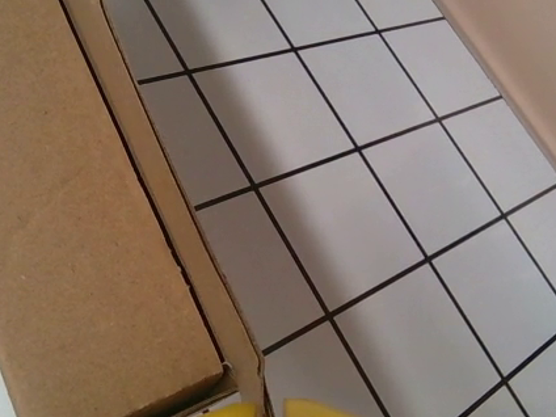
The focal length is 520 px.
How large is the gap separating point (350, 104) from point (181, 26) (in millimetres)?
146

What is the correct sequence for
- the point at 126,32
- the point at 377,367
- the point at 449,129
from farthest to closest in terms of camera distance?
1. the point at 449,129
2. the point at 126,32
3. the point at 377,367

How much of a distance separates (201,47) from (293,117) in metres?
0.086

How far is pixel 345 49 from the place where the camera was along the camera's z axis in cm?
45.7

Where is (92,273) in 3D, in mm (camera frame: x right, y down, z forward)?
(-46, 16, 125)

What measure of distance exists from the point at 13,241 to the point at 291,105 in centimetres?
30.2

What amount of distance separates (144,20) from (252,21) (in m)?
0.089

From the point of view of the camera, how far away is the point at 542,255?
0.437 m

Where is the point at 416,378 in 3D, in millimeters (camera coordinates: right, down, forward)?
(91, 112, 337)

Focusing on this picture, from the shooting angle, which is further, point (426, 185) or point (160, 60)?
point (426, 185)

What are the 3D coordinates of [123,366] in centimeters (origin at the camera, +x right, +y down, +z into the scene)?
(-3.6, 3.7, 11.8)

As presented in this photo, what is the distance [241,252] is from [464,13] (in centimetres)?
39.0

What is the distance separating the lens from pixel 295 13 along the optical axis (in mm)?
452

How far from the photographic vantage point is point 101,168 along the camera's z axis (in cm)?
13.8

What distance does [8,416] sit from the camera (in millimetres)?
239

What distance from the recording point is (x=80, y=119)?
142 mm

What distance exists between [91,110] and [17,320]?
60mm

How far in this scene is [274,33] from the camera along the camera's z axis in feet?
1.415

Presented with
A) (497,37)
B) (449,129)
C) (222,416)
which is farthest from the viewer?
(497,37)

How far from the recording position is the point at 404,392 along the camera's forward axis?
32.9 cm

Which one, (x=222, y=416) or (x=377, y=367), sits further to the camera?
(x=377, y=367)

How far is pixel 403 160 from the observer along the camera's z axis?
16.64 inches

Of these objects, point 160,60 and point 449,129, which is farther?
point 449,129
